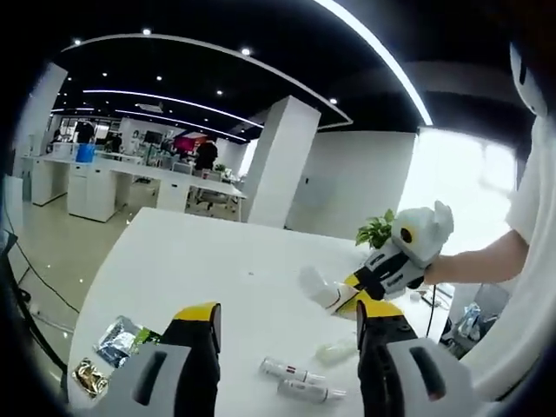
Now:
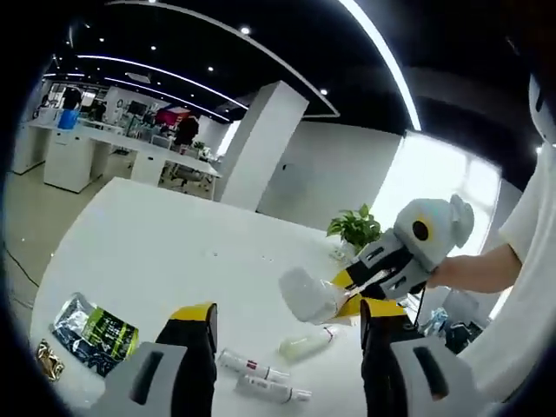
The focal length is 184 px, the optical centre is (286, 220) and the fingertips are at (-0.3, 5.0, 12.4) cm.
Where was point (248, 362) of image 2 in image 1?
[288, 368]
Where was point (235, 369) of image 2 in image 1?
[276, 375]
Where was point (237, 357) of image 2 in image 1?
[277, 364]
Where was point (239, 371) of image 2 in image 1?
[279, 376]
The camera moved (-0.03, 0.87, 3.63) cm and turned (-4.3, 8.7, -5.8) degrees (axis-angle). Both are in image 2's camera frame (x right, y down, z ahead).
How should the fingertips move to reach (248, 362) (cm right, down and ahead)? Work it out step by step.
Same point in image 1: (288, 368)
Lens distortion: too large to triangulate
Estimated depth ≈ 22.4 cm
Right of the camera ≈ -6.0 cm
Down from the camera ≈ 22.7 cm
Offset = (right, down, depth) − fingertips = (-6.0, 22.7, 22.4) − (-0.3, 5.0, 12.4) = (-5.7, 17.7, 10.0) cm
Would the fingertips close on that exact spot? no
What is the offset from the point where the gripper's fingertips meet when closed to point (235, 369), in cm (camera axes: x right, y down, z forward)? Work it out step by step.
Same point in image 1: (276, 375)
Lens distortion: too large to triangulate
Estimated depth ≈ 21.2 cm
Right of the camera ≈ -8.0 cm
Down from the camera ≈ 23.7 cm
Offset = (right, down, depth) − fingertips = (-8.0, 23.7, 21.2) − (-0.3, 5.0, 12.4) = (-7.7, 18.7, 8.8) cm
Would the fingertips close on that exact spot? no
